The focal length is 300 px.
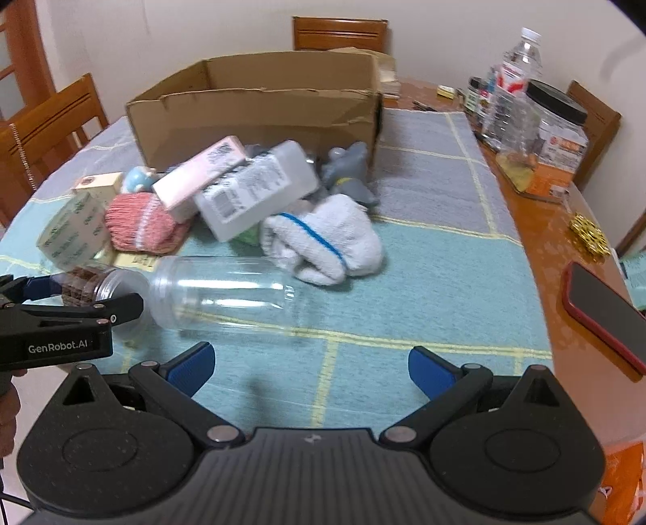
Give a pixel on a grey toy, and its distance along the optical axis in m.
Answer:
(347, 170), 0.258 m

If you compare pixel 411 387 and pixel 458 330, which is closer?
pixel 411 387

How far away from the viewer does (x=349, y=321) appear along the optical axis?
21.3 cm

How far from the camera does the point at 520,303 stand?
215mm

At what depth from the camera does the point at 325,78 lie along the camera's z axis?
1.327ft

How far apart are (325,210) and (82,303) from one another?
0.194 meters

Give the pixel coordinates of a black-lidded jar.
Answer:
(557, 137)

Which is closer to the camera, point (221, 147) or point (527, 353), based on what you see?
point (527, 353)

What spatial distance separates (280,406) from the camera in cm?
17.5

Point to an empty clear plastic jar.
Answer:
(226, 297)

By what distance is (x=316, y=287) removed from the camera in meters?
0.231

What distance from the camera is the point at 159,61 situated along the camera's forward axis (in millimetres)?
1115

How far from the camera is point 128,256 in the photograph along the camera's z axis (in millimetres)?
257

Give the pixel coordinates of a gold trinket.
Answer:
(590, 238)

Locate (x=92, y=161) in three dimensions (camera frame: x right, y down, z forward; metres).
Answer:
(-0.396, -0.205, 0.401)

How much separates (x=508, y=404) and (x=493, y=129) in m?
0.499

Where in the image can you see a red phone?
[602, 303]

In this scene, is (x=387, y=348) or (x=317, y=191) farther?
(x=317, y=191)

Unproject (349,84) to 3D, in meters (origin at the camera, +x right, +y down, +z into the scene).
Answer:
(0.059, -0.305, 0.406)

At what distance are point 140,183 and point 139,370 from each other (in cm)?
27.1

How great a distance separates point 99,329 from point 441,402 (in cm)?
16.5

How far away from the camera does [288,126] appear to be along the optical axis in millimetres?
271
